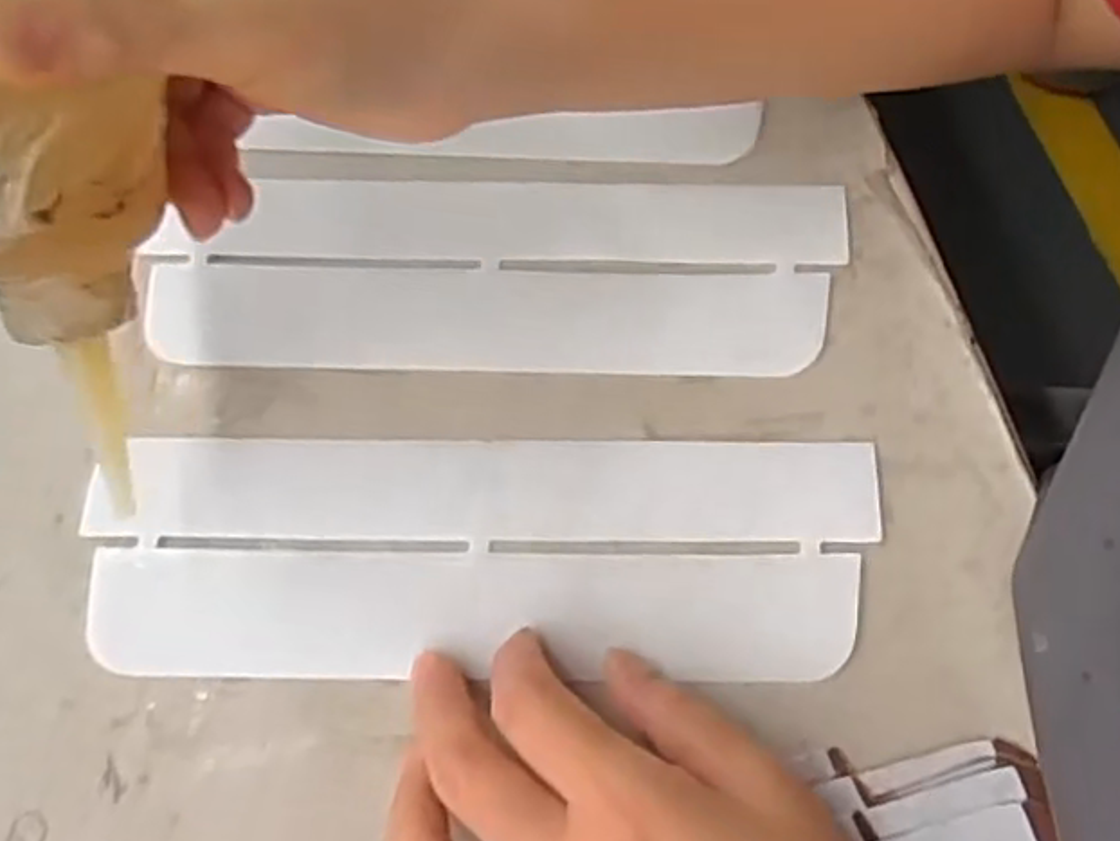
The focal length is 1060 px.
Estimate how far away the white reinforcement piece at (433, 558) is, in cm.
30.6
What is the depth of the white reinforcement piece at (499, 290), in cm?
34.4
